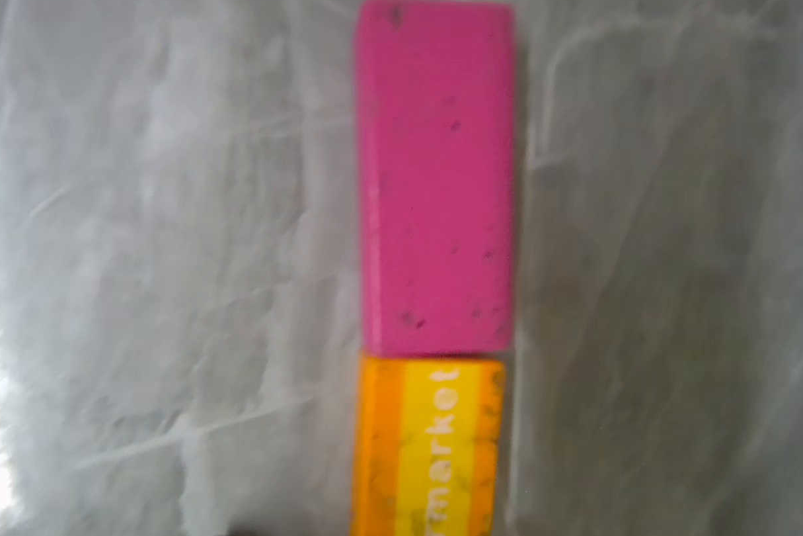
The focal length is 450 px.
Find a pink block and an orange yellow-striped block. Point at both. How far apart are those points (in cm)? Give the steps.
Pink block: pixel (434, 49), depth ≈ 8.1 cm
Orange yellow-striped block: pixel (429, 405), depth ≈ 8.8 cm
Offset in the image plane ≈ 6.1 cm
Depth offset = 8.8 - 8.1 = 0.7 cm
Straight-line distance = √(offset in the image plane² + depth offset²) = √(6.1² + 0.7²) = 6.1 cm
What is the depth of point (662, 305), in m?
0.110
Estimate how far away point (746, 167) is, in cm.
11.1
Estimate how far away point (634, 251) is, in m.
0.108
